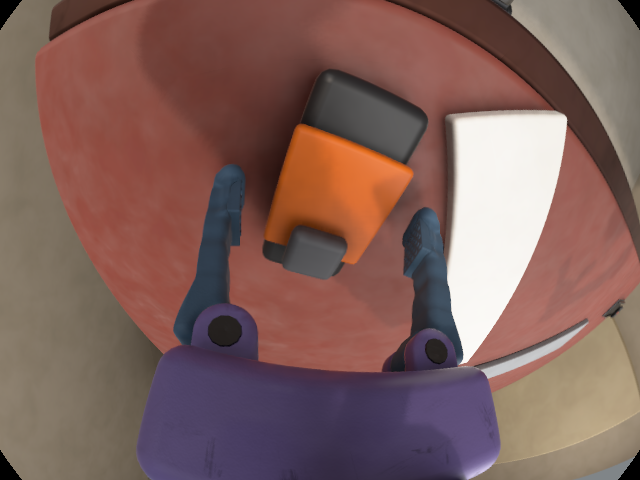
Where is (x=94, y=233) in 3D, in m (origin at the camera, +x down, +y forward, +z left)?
(-0.008, 0.188, 0.279)

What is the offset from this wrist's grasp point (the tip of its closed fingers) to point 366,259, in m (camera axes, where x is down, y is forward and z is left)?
(0.038, 0.063, -0.034)

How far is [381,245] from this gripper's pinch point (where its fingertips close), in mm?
72

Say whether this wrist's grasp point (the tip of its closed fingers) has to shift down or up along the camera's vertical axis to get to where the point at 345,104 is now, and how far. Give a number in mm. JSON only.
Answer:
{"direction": "up", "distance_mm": 39}

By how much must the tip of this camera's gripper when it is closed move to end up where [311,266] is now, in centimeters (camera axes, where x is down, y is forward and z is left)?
(3.6, -0.4, 1.1)

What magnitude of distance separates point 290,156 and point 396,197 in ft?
0.18

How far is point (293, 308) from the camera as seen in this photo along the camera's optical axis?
25.3cm

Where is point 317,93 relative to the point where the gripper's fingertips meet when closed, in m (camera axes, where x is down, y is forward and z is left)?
(-0.044, -0.046, 0.008)

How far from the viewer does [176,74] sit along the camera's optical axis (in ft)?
0.32

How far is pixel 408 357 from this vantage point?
6.2 cm

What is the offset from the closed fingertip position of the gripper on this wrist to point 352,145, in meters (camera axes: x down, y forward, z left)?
(-0.021, -0.038, -0.008)

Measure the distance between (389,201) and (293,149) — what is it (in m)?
0.05

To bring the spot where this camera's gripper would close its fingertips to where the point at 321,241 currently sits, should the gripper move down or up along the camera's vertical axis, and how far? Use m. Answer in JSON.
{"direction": "down", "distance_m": 0.022}

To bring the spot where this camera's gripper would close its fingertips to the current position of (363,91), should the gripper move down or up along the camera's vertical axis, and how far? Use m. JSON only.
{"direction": "up", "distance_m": 0.044}

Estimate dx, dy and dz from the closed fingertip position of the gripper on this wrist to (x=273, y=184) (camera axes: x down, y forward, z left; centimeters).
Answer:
(-1.6, 1.7, 3.8)

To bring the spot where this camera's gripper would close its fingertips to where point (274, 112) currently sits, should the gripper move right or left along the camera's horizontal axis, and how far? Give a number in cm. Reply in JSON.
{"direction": "left", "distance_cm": 3.3}

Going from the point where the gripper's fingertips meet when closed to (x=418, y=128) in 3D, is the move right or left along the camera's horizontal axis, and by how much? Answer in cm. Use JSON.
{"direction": "right", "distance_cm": 4.1}

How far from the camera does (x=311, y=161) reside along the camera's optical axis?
101 mm

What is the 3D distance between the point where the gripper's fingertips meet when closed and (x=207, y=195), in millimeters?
95

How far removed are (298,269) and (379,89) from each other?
10.4 cm
